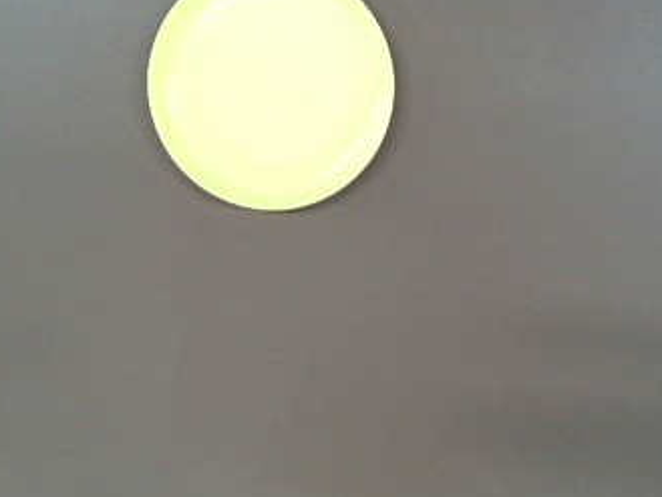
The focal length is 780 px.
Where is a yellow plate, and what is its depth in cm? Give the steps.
Position in the image: (272, 71)
Edges: (149, 85), (393, 85)
Span in the image = 393 − 149 = 244 px
Physical span ≈ 18.5 cm
Distance from the camera = focal length × physical span / span in the image = 780 × 18.5 / 244 = 59.1 cm
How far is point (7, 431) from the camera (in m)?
0.661
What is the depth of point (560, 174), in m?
0.611
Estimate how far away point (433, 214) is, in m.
0.619
